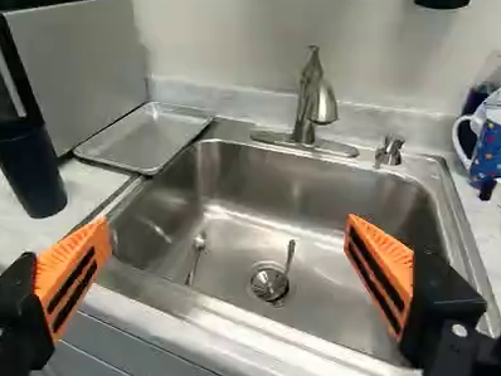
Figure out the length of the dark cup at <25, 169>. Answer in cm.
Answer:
18.0cm
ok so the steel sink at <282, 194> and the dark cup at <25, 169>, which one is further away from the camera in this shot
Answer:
the steel sink
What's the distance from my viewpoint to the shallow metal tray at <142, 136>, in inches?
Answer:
31.0in
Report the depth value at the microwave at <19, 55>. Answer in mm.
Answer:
532mm
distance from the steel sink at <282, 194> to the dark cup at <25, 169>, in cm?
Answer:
55.1cm
